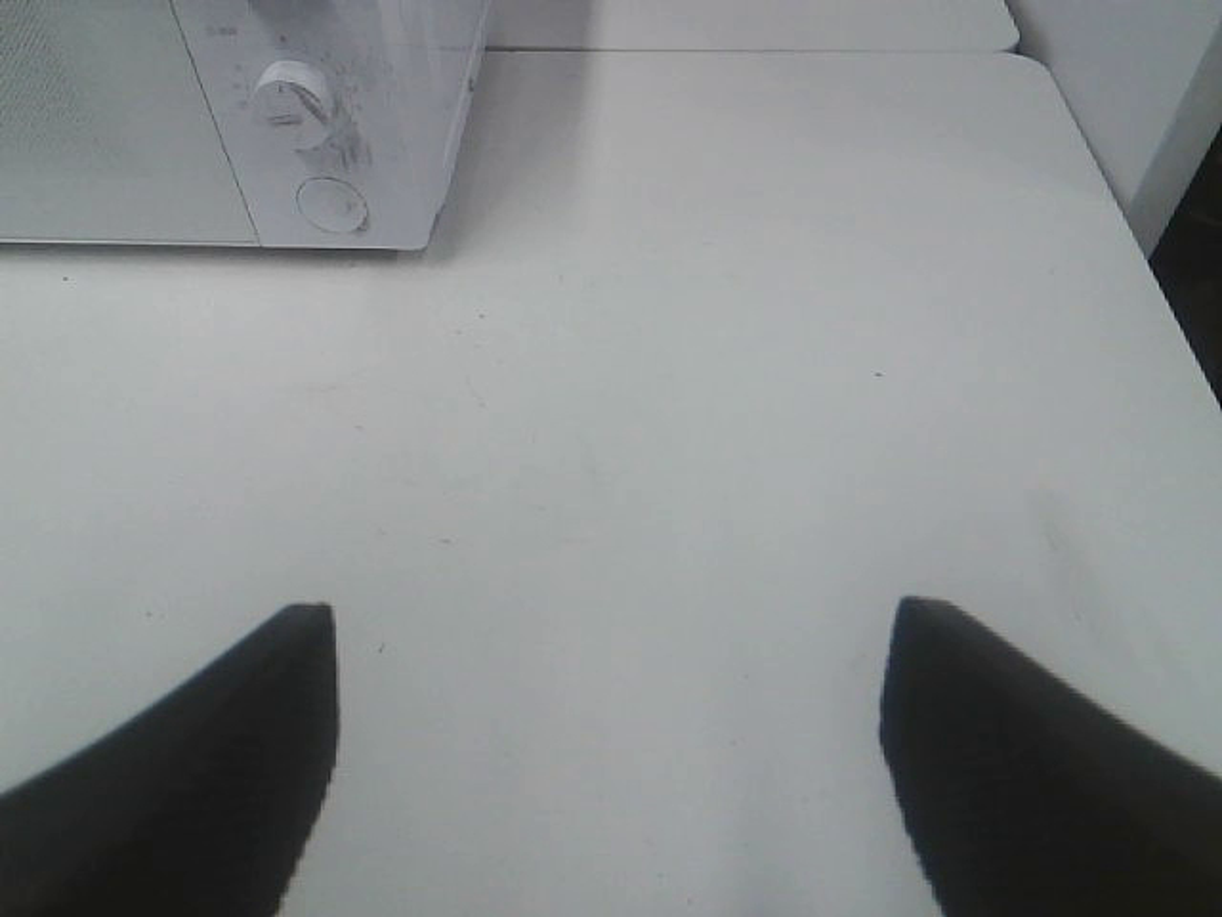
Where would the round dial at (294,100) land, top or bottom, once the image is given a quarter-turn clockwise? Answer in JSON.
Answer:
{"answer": "top"}
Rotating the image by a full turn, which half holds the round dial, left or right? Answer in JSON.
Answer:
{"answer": "left"}
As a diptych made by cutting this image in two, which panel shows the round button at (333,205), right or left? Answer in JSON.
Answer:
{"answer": "left"}
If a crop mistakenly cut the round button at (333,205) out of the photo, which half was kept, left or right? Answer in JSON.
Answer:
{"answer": "right"}
